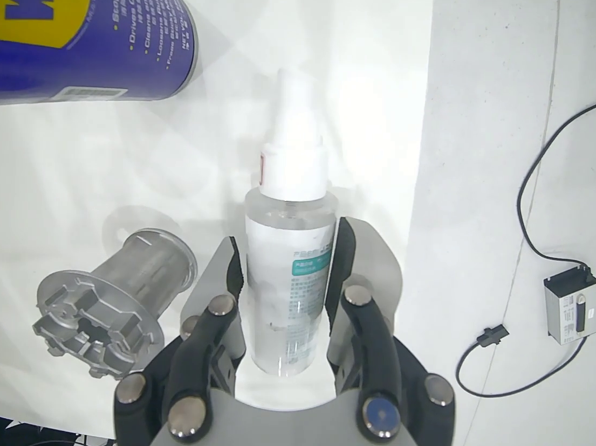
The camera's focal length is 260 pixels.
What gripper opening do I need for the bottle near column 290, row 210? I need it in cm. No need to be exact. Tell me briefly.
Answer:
roughly 3 cm
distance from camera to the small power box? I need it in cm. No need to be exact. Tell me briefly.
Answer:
70 cm, roughly.
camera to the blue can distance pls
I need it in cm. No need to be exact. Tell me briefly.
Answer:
Looks like 5 cm.
